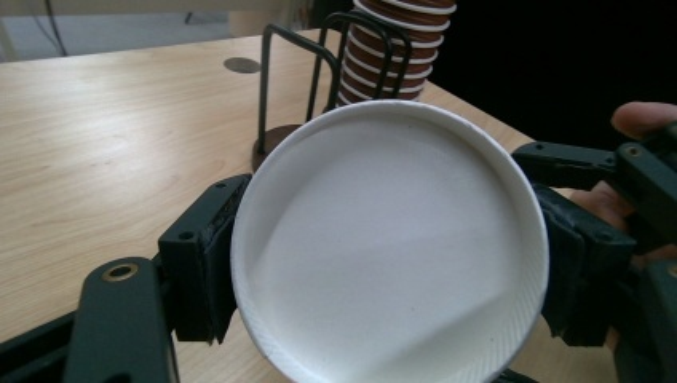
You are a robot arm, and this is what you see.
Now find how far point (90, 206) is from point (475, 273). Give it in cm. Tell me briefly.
~27 cm
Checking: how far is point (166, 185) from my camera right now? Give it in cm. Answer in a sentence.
Its depth is about 28 cm.
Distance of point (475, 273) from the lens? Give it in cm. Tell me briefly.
About 8 cm.
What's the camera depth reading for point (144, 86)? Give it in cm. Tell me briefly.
Close to 38 cm.
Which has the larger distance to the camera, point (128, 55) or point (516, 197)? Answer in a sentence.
The farther one is point (128, 55).
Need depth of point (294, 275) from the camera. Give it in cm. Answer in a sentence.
Point (294, 275) sits about 8 cm away.
